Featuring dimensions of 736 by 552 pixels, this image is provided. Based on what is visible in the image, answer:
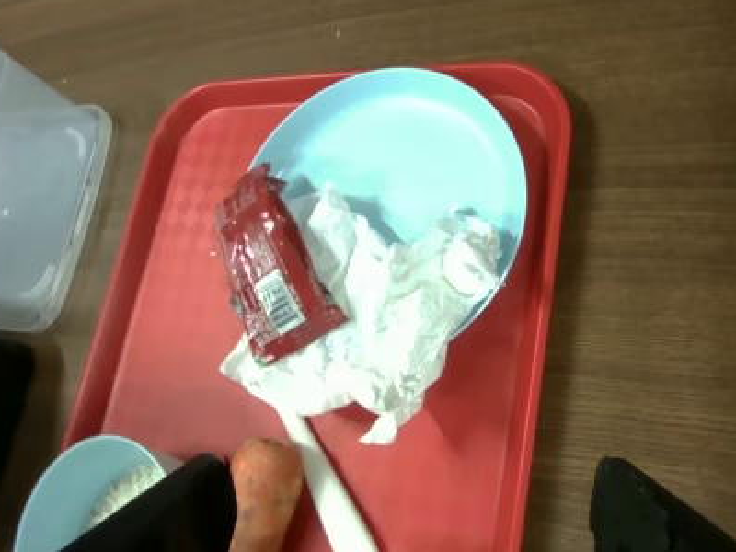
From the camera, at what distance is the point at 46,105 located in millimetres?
450

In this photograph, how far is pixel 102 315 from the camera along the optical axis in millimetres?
420

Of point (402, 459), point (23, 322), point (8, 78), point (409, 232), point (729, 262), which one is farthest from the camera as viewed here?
point (23, 322)

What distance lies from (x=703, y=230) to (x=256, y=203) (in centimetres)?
23.7

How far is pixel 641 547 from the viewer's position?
0.242 ft

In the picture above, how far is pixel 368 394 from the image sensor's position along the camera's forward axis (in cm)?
28.0

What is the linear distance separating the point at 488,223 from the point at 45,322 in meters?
0.342

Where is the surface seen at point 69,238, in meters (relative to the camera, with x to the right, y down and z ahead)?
(-0.227, -0.029, 0.469)

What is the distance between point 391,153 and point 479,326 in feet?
0.401

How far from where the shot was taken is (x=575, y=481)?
278 millimetres

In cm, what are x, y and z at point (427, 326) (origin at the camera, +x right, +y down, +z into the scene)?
(2.9, 2.4, 28.4)

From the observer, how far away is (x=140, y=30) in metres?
0.517

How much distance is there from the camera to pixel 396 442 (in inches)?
12.55

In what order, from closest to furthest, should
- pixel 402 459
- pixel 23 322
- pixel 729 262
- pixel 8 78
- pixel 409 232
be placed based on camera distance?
pixel 729 262
pixel 402 459
pixel 409 232
pixel 8 78
pixel 23 322

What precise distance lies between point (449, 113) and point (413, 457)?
0.643ft

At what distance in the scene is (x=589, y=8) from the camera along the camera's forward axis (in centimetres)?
34.1

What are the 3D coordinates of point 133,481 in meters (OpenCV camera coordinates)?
(-0.142, 0.125, 0.374)

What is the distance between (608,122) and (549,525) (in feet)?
0.694

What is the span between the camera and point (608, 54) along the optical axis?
328 mm

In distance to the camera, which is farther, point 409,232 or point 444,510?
point 409,232

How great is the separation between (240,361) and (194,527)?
26.1cm

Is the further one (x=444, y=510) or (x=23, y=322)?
(x=23, y=322)

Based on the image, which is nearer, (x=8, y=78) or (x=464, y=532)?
(x=464, y=532)
